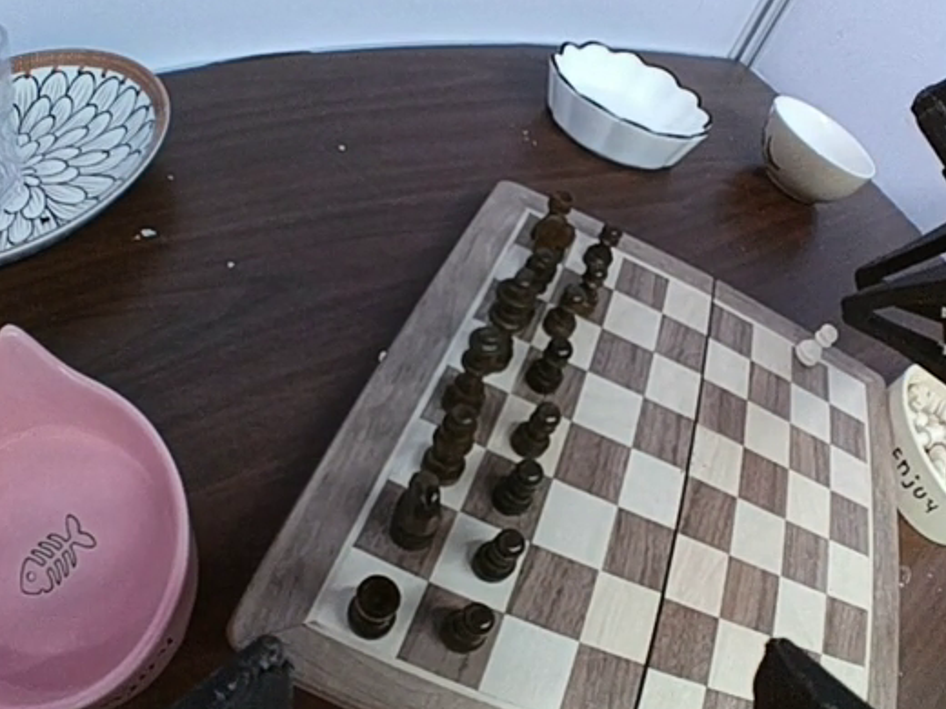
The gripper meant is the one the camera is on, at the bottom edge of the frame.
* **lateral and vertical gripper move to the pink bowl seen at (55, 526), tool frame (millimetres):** 179 to the left / 45 down
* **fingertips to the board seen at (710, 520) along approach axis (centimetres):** 14.4
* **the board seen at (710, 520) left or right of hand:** right
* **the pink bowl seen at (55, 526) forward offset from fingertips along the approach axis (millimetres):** 75
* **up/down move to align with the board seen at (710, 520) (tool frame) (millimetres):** 84 down
